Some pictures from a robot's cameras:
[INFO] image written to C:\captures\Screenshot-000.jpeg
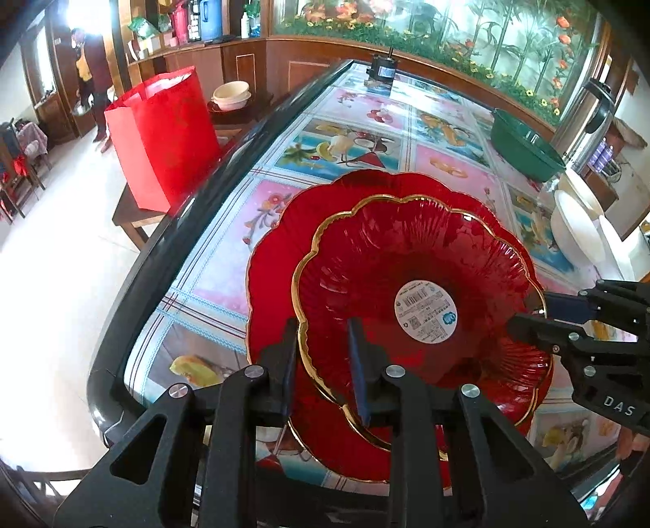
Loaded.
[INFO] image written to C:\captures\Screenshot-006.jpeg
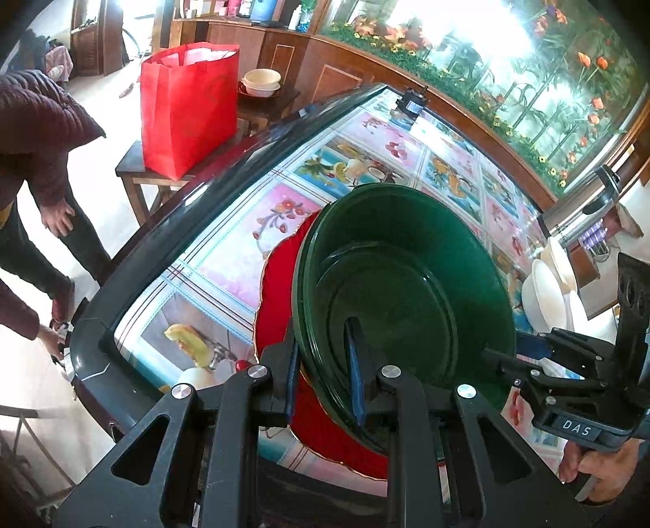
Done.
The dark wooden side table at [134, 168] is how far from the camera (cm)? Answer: 50.2cm or so.
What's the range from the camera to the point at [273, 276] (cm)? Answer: 14.3cm or so.
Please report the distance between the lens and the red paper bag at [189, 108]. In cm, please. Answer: Roughly 38.4cm from the viewpoint.
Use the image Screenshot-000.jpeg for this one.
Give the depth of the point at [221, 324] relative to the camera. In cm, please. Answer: It's roughly 14.8cm from the lens.
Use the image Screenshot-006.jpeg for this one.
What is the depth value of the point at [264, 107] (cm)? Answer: It's roughly 80.0cm from the lens.
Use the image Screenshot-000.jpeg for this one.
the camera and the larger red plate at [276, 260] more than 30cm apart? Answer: No
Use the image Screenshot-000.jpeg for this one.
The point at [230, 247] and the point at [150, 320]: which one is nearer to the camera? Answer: The point at [150, 320] is nearer the lens.
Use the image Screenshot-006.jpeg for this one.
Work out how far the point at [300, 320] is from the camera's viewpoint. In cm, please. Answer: Estimated at 9.4cm.
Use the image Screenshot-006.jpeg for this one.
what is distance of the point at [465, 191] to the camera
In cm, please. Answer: 38.5cm.
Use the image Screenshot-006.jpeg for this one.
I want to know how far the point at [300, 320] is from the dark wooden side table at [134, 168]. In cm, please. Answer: Looks like 70.6cm.
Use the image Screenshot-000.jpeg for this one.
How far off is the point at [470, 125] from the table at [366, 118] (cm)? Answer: Around 24.1cm, point to point.
